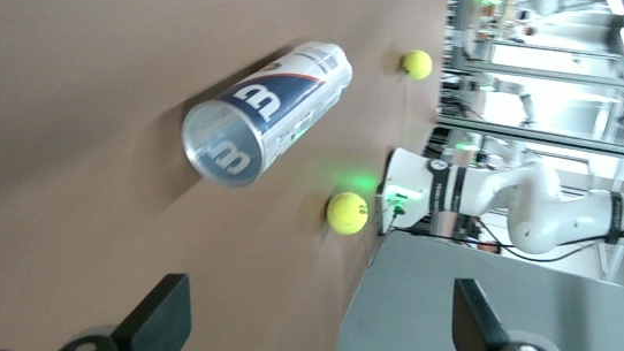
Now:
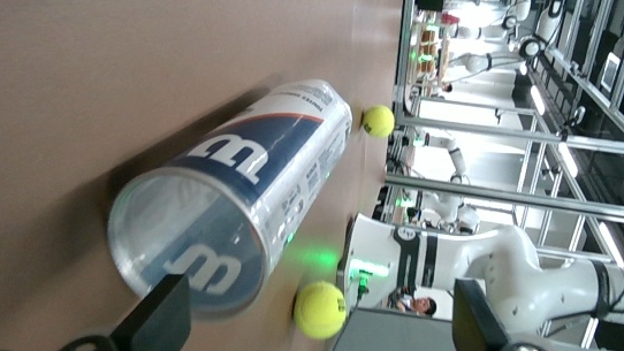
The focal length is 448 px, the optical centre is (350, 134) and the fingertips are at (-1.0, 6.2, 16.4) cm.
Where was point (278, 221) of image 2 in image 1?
[275, 144]
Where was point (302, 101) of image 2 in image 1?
[314, 65]
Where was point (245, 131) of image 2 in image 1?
[270, 84]
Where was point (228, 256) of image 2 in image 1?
[243, 152]
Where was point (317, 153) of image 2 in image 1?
[313, 105]
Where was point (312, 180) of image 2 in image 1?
[304, 122]
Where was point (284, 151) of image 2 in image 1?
[291, 102]
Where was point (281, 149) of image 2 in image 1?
[289, 100]
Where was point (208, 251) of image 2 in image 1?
[233, 147]
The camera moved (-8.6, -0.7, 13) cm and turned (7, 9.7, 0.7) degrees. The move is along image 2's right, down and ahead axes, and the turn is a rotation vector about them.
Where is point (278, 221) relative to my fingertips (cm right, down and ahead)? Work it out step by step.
Same point in image 1: (275, 144)
Lens distortion: small
Corrected for the turn = (275, 144) rotated by (-7, -9.7, -0.7) degrees = (193, 202)
Shift in x = 193 - 278 = -85 px
Pixels from centre = 193 - 350 = -157 px
Depth = (focal length × move right - pixels from centre × move ahead) / shift = (448 × (-8.6) - (-157) × 13) / (-85) = (-3852.8 - (-2041)) / (-85) = -1811.8 / (-85) = 21.3 cm
Right of the camera = (x - centre x) × depth / focal length = (278 - 350) × 21.3 / 448 = -3.4 cm
Down from the camera = (y - centre y) × depth / focal length = (221 - 134) × 21.3 / 448 = 4.1 cm
Offset = (right, down, depth) - fingertips = (-3.4, 4.1, 21.3) - (-1.0, 6.2, 16.4) = (-2.4, -2.1, 4.9) cm
Would the fingertips close on that exact spot? no
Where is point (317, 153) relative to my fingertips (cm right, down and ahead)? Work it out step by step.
Same point in image 1: (313, 105)
Lens distortion: small
Corrected for the turn = (313, 105) rotated by (-7, -9.7, -0.7) degrees = (235, 161)
Shift in x = 235 - 317 = -82 px
Pixels from centre = 235 - 350 = -115 px
Depth = (focal length × move right - pixels from centre × move ahead) / shift = (448 × (-8.6) - (-115) × 13) / (-82) = (-3852.8 - (-1495)) / (-82) = -2357.8 / (-82) = 28.8 cm
Right of the camera = (x - centre x) × depth / focal length = (317 - 350) × 28.8 / 448 = -2.1 cm
Down from the camera = (y - centre y) × depth / focal length = (153 - 134) × 28.8 / 448 = 1.2 cm
Offset = (right, down, depth) - fingertips = (-2.1, 1.2, 28.8) - (-1.0, 6.2, 16.4) = (-1.1, -5.0, 12.4) cm
Would the fingertips close on that exact spot? no
